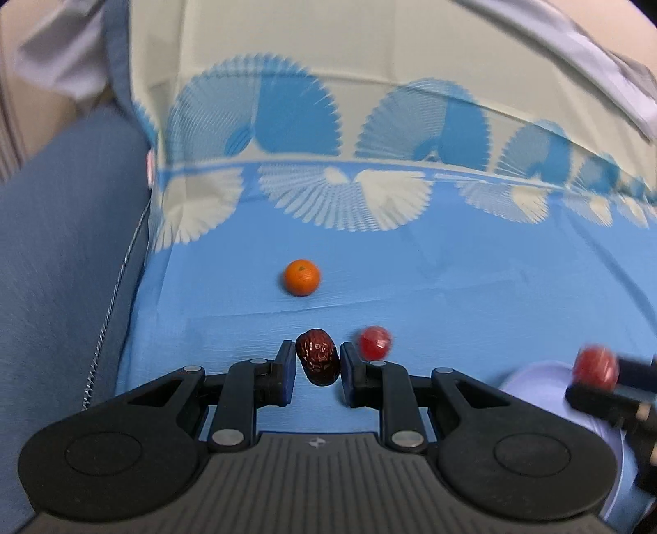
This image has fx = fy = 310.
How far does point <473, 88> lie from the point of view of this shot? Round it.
42 centimetres
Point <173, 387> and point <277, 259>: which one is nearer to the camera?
point <173, 387>
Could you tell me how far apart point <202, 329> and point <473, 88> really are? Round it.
56 centimetres
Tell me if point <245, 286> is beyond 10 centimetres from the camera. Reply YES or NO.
YES
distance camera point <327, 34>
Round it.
34 centimetres
